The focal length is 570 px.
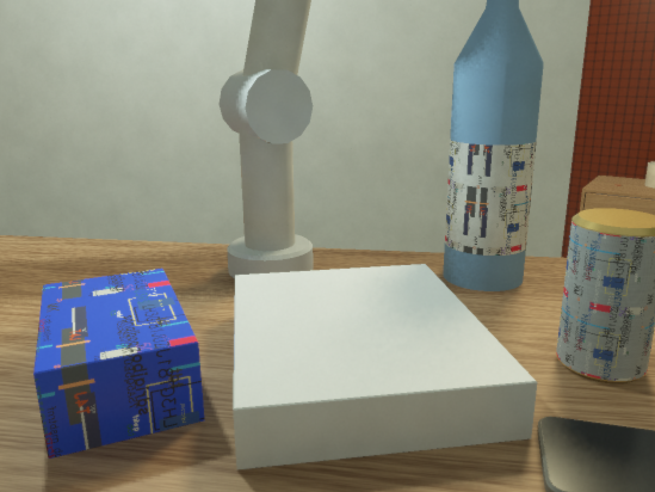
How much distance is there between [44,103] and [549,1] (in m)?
0.932

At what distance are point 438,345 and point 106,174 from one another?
914 mm

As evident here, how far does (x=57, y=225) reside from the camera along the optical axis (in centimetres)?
118.1

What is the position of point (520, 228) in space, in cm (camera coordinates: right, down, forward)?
(20.2, -1.8, 60.0)

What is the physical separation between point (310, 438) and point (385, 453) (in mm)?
49

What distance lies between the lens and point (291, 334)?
0.423m

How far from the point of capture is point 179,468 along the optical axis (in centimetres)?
34.8

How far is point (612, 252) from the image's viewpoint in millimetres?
404

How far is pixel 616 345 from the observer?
42.1 centimetres

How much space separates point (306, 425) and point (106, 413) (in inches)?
5.05

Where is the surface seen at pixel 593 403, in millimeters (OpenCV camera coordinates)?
(190, 112, 411)

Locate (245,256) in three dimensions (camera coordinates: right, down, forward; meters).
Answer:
(-0.090, 0.011, 0.626)

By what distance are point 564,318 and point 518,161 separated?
0.187m

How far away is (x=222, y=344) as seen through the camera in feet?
1.643

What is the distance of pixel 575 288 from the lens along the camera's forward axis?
432 mm

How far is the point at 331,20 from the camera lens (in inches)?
38.53

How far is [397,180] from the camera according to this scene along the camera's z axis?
3.425ft

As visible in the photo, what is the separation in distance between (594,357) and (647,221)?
0.107 metres
